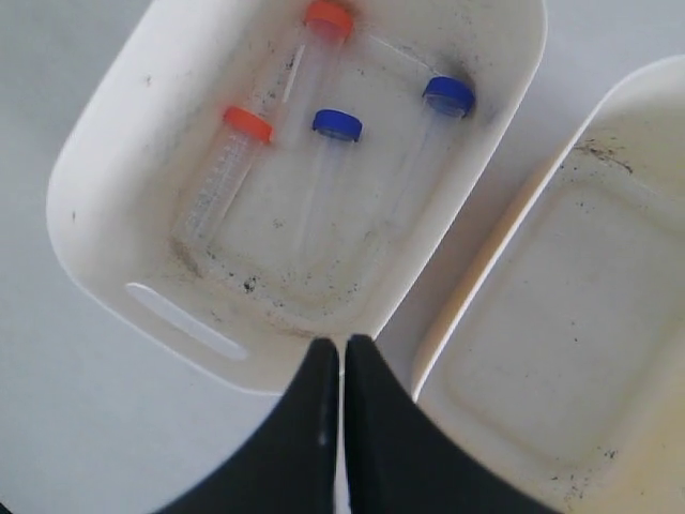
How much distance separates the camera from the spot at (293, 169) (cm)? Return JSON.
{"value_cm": 39.4}
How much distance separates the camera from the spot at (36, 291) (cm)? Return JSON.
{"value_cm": 39.7}
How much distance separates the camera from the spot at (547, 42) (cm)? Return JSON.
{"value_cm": 38.7}
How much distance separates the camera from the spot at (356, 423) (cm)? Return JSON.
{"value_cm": 8.5}
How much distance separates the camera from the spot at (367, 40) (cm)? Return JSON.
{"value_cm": 39.7}
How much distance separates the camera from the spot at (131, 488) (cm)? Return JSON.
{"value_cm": 37.7}
